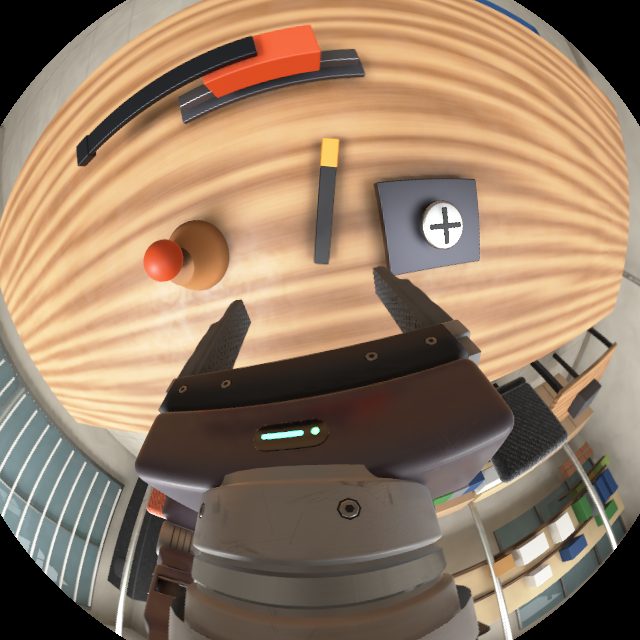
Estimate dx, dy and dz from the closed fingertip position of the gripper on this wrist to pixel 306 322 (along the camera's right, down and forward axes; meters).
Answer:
(-0.012, 0.024, 0.174)

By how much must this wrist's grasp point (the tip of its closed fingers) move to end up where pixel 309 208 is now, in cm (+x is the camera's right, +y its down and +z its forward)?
(-0.5, -12.9, 9.2)

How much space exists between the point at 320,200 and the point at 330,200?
12 mm

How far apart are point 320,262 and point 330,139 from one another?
16.5 centimetres

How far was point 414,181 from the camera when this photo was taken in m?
0.236

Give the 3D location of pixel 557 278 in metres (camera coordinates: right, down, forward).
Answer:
(0.588, -0.103, 0.327)

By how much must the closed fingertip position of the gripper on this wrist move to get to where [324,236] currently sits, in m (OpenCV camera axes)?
(0.015, -0.087, 0.091)

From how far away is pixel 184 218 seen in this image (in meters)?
0.268

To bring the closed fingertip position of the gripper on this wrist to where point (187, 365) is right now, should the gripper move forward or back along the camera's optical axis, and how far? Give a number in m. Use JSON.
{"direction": "back", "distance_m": 0.077}

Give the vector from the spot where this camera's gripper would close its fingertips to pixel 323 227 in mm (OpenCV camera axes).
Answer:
(14, -97, 85)

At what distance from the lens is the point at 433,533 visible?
26 mm

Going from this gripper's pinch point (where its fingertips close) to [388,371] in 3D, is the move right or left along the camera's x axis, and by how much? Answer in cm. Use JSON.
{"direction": "right", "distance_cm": 2.9}

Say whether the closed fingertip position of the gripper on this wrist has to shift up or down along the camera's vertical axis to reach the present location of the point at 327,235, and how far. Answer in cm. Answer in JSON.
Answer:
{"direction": "up", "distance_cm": 8.8}

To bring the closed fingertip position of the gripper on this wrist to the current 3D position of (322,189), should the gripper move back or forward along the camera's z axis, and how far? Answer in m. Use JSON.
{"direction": "forward", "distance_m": 0.062}

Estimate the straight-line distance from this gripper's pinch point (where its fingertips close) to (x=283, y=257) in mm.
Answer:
147

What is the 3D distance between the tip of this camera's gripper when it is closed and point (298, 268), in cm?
14.4

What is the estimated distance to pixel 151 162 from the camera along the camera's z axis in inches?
8.53

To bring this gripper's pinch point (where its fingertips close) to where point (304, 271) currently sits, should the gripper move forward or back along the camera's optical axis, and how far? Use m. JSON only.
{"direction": "forward", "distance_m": 0.135}

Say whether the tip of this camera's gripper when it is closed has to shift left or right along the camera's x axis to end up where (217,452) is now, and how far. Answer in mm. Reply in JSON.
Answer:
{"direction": "left", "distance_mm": 17}

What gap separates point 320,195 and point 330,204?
0.017m
